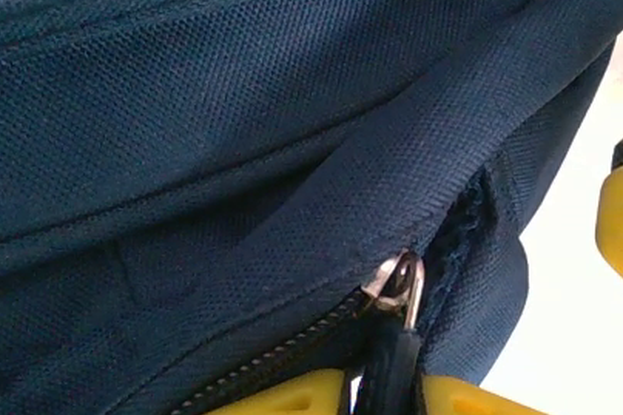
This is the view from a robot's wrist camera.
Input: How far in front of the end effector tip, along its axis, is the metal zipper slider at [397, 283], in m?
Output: Around 0.006 m
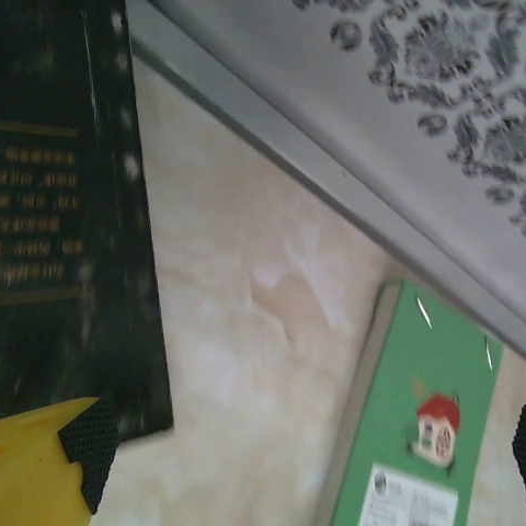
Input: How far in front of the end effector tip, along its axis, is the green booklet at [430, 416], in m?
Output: Around 0.093 m
